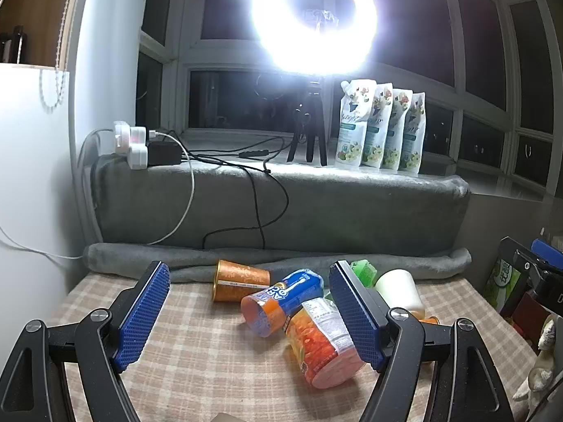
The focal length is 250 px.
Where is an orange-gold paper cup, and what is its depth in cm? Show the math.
Position in the image: (234, 282)
Endpoints: (213, 280), (270, 280)
Size in pixels = 270 - 213 = 57 px
True size ~ 8.8 cm
Depth = focal length * true size / size in pixels = 250 * 8.8 / 57 = 38.6 cm
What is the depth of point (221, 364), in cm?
27.0
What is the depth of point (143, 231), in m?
0.453
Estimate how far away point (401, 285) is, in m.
0.323
